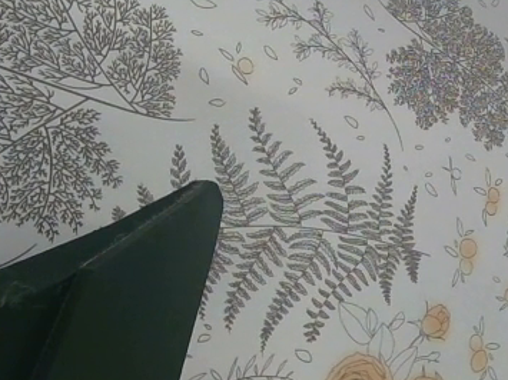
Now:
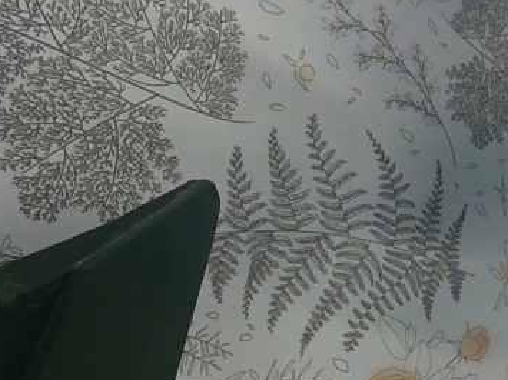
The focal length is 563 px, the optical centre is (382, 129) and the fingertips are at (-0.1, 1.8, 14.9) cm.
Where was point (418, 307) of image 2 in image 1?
[377, 291]
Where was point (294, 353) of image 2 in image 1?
[255, 349]
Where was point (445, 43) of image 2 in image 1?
[383, 28]
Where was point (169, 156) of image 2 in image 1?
[107, 160]
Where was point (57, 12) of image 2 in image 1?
out of view
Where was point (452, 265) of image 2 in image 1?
[407, 246]
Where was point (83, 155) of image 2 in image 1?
[14, 165]
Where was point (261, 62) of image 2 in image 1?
[196, 57]
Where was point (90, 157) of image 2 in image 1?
[22, 168]
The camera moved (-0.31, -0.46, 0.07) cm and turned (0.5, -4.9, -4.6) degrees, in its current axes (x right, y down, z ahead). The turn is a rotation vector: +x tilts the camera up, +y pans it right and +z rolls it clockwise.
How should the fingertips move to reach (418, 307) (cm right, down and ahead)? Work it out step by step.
Match in image 1: (377, 291)
Lens distortion: small
With the camera's turn undone = (377, 291) rotated by (-0.5, 4.9, 4.6) degrees = (412, 298)
Parallax in y = 298 - 307 = -9 px, too small to triangulate
Depth by eye ≈ 26.9 cm
Right of the camera = (x - centre x) × depth / focal length = (418 - 382) × 26.9 / 563 = 1.7 cm
Down from the camera = (y - centre y) × depth / focal length = (307 - 129) × 26.9 / 563 = 8.5 cm
Offset = (right, down, depth) - fingertips = (1.7, 8.5, 26.9) - (-0.1, 1.8, 14.9) = (1.8, 6.7, 12.0) cm
Would the fingertips close on that exact spot? no
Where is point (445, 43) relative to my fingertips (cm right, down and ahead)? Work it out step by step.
Match in image 1: (383, 28)
Lens distortion: small
With the camera's turn undone = (383, 28) rotated by (-0.5, 4.9, 4.6) degrees = (439, 35)
Parallax in y = 35 - 43 = -8 px, too small to triangulate
Depth by eye ≈ 29.3 cm
Right of the camera = (x - centre x) × depth / focal length = (445 - 382) × 29.3 / 563 = 3.3 cm
Down from the camera = (y - centre y) × depth / focal length = (43 - 129) × 29.3 / 563 = -4.5 cm
Offset = (right, down, depth) - fingertips = (3.3, -4.5, 29.3) - (-0.1, 1.8, 14.9) = (3.4, -6.3, 14.4) cm
Would the fingertips close on that exact spot? no
